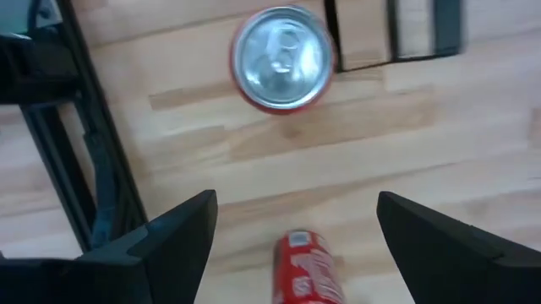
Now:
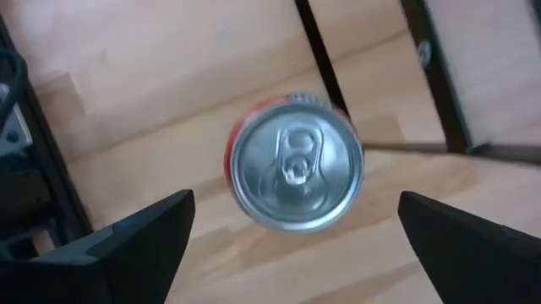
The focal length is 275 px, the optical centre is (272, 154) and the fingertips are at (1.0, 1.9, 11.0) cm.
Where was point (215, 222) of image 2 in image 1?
[213, 120]
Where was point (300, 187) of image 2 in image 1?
[285, 75]
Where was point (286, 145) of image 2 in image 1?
[278, 43]
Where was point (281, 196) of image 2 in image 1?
[271, 82]
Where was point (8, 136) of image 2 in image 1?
[42, 11]
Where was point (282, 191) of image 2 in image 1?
[271, 78]
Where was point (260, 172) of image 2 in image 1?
[257, 61]
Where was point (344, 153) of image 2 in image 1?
[318, 55]
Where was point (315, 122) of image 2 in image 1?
[300, 28]
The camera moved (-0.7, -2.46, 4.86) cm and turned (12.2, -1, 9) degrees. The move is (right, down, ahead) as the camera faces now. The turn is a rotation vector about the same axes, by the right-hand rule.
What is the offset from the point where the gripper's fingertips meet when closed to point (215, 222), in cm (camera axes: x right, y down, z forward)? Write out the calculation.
Match in image 1: (213, 120)
Lens distortion: small
Corrected for the turn = (213, 120) rotated by (-12.2, 1, -9) degrees = (218, 188)
Parallax in y = 188 - 222 = -34 px
Pixels from centre = 188 - 154 = 34 px
Depth = (focal length * move down - pixels from centre * move ahead) / parallax = (275 * (-2.46) - 34 * 4.86) / (-34) = (-676.5 - 165.24) / (-34) = -841.74 / (-34) = 24.8 cm
Right of the camera = (x - centre x) * depth / focal length = (215 - 272) * 24.8 / 275 = -5.1 cm
Down from the camera = (y - centre y) * depth / focal length = (222 - 154) * 24.8 / 275 = 6.1 cm
From the fingertips = (right, down, depth) - fingertips = (-5.1, 6.1, 24.8) - (1.0, 1.9, 11.0) = (-6.1, 4.2, 13.8) cm
Between the fingers? no
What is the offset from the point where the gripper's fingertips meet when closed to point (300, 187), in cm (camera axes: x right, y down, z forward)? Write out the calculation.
Match in image 1: (285, 75)
Lens distortion: small
Corrected for the turn = (285, 75) rotated by (-12.2, 1, -9) degrees = (282, 134)
Parallax in y = 134 - 187 = -53 px
Pixels from centre = 134 - 154 = -20 px
Depth = (focal length * move down - pixels from centre * move ahead) / parallax = (275 * (-2.46) - (-20) * 4.86) / (-53) = (-676.5 - (-97.2)) / (-53) = -579.3 / (-53) = 10.9 cm
Right of the camera = (x - centre x) * depth / focal length = (300 - 272) * 10.9 / 275 = 1.1 cm
Down from the camera = (y - centre y) * depth / focal length = (187 - 154) * 10.9 / 275 = 1.3 cm
From the fingertips = (right, down, depth) - fingertips = (1.1, 1.3, 10.9) - (1.0, 1.9, 11.0) = (0.1, -0.6, -0.1) cm
Between the fingers? yes
